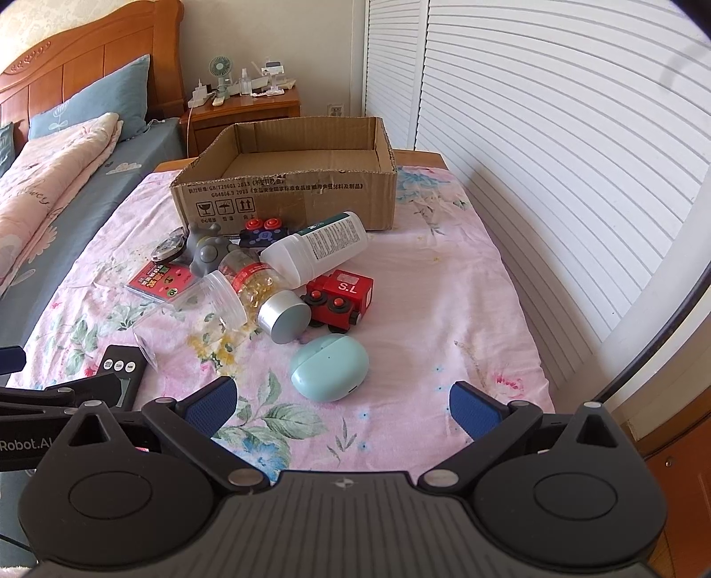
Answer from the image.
**Question:** For grasp planning purposes, which is wider in reality, the red toy train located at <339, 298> or the silver cap located at <285, 315>?
**Answer:** red toy train

**Question:** Is the white bottle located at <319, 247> thinner than 3cm across?
**Answer:** No.

**Question:** If the gripper picked up the cardboard box located at <297, 157>, would it bring it closer to the camera or farther from the camera to place it at the white bottle?
**Answer:** closer

